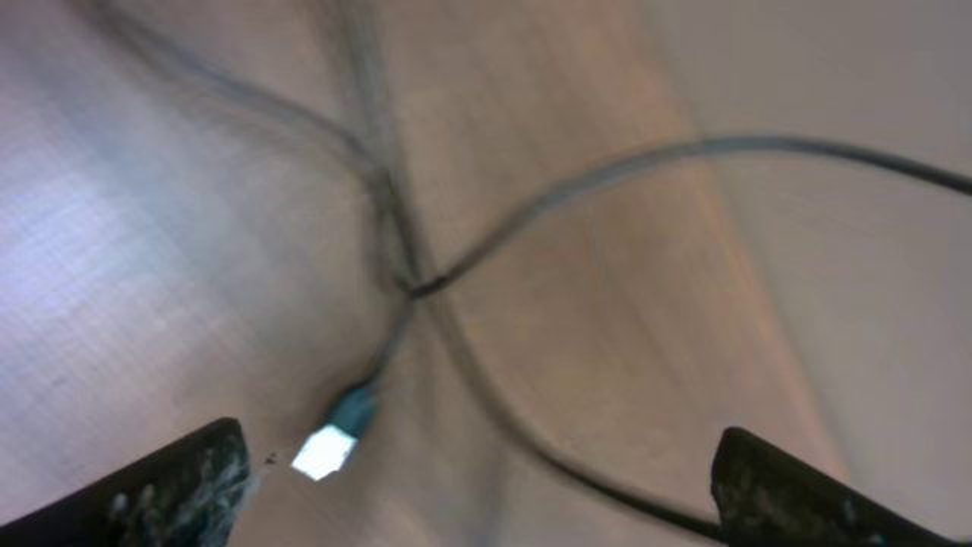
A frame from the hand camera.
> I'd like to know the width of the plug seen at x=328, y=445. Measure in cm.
1.5 cm
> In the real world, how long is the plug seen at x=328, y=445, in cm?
3.7 cm
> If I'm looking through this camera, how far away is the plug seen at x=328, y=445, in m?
0.180 m
